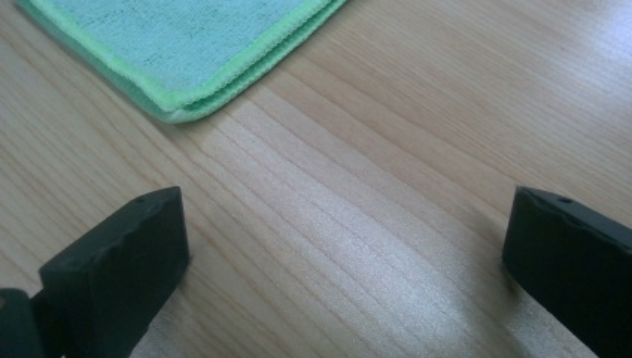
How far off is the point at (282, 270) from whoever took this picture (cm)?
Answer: The point at (282, 270) sits about 9.5cm away.
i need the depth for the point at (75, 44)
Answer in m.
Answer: 0.129m.
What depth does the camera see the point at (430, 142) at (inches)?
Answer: 4.5in, roughly.
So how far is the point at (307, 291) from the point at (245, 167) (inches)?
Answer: Somewhere around 1.8in.
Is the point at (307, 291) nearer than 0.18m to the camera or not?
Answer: Yes
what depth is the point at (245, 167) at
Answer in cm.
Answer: Maybe 10.9cm.
